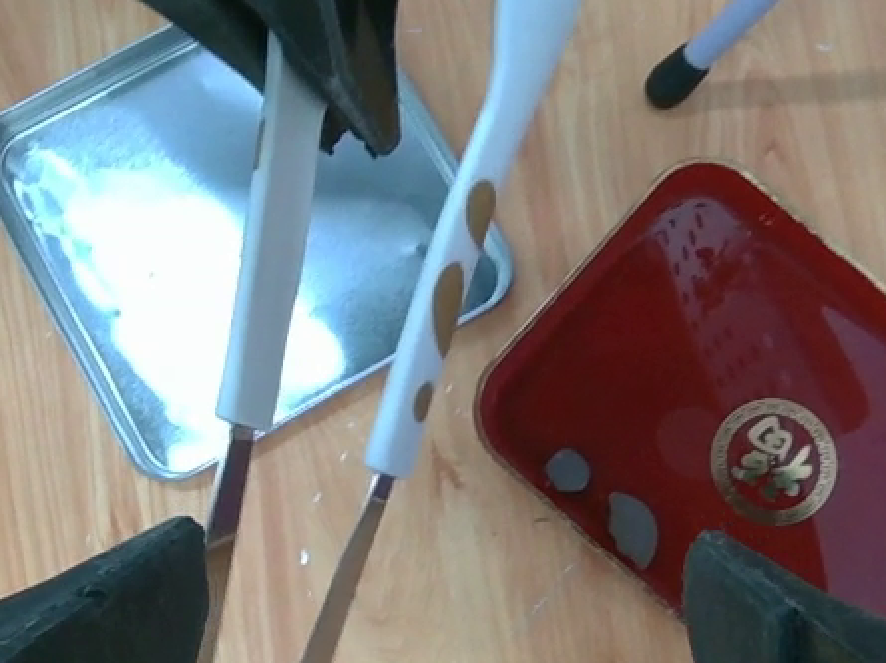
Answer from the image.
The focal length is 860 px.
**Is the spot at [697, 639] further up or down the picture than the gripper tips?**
Down.

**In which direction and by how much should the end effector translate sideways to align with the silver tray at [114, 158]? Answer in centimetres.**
16.0 cm to the left.

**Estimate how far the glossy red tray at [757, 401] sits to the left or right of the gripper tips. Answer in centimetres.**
12.9 cm to the right.

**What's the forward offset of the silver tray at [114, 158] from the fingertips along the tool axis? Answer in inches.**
Roughly 10.3 in.

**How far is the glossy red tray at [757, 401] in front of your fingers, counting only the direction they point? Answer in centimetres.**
Roughly 17.4 cm.

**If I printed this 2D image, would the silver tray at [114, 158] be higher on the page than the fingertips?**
Yes.

